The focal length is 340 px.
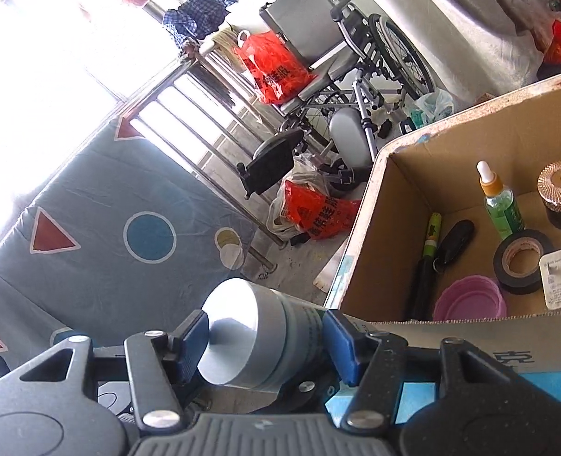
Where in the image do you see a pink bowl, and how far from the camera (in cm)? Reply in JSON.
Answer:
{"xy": [470, 299], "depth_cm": 30.9}

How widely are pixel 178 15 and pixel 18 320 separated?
1415 millimetres

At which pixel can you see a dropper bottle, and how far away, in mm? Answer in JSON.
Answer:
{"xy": [500, 200], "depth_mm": 294}

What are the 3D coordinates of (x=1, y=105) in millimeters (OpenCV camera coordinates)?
(-1411, -643, 1264)

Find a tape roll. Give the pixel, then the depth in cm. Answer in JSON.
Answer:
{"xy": [523, 260], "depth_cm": 29.2}

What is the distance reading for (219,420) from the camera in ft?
0.181

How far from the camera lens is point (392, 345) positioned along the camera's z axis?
0.295 feet

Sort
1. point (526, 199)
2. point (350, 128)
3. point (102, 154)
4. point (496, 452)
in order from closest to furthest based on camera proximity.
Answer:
1. point (496, 452)
2. point (526, 199)
3. point (350, 128)
4. point (102, 154)

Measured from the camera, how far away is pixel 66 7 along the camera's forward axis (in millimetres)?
1510

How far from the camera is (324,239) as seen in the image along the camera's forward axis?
1.576m

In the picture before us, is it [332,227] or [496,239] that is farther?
[332,227]

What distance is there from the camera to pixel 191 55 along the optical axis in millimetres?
1735

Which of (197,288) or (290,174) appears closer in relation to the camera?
(197,288)

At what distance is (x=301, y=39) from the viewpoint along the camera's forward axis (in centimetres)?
167.2

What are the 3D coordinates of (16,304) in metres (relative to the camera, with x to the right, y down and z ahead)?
(-0.922, 0.262, 0.940)

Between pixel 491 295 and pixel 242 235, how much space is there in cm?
142.3

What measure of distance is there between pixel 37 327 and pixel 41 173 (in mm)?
795

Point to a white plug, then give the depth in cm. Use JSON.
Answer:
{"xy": [557, 278], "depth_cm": 20.7}

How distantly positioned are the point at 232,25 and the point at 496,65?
1.658 m

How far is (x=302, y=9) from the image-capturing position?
155.1 cm

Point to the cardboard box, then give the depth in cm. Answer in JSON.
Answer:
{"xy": [379, 214], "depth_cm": 35.3}

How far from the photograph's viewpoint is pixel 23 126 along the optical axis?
1340 millimetres
